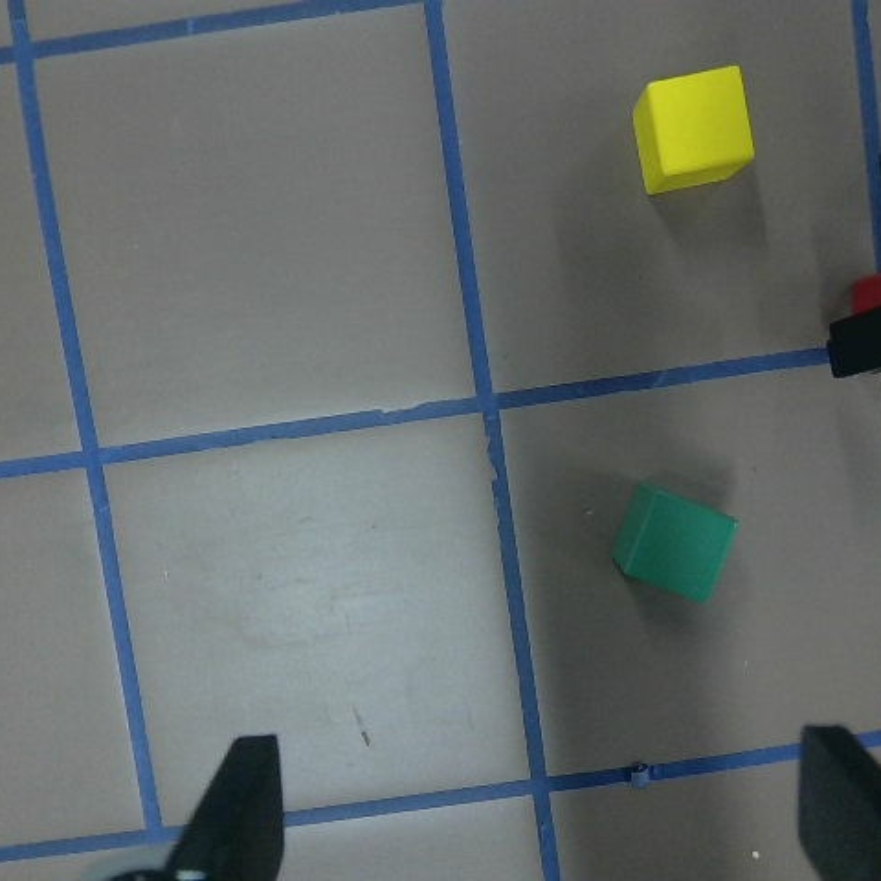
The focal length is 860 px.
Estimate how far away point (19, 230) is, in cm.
49.4
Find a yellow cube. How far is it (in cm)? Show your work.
Position in the image: (692, 129)
Endpoints: (637, 140), (747, 118)
Apparent span = √((747 − 637)² + (140 − 118)²) = 112 px
Real span ≈ 5.9 cm
Depth = focal length × real span / apparent span = 860 × 5.9 / 112 = 45.3 cm
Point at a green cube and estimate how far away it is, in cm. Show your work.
Position in the image: (672, 546)
Endpoints: (624, 524), (723, 562)
Apparent span = √((723 − 624)² + (562 − 524)²) = 106 px
Real span ≈ 5.7 cm
Depth = focal length × real span / apparent span = 860 × 5.7 / 106 = 46.2 cm
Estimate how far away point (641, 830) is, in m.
0.544
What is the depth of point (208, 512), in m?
0.516
